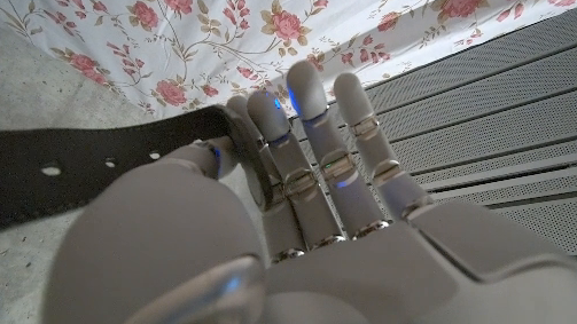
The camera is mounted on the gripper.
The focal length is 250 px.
depth of the white floral cloth at (226, 24)	54.6 cm
distance from the white floral cloth at (226, 24) to the point at (51, 17)	38.0 cm
the grey ribbed panel at (535, 155) distance from lens	95.2 cm
camera-to-point at (33, 22) distance	59.7 cm
the point at (51, 17) observed depth	58.5 cm
the point at (483, 170) z-depth	103.2 cm
